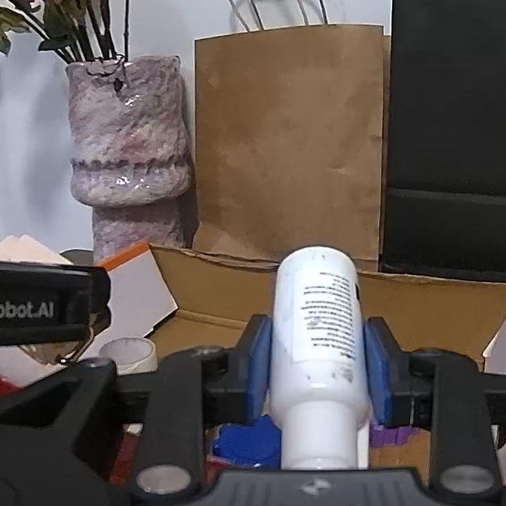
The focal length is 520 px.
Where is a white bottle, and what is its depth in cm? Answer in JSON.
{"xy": [318, 377], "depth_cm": 11.1}
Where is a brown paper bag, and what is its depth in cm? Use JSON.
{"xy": [287, 107], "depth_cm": 47.9}
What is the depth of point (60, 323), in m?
0.122
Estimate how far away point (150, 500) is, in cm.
5.2
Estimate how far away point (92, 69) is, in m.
0.446
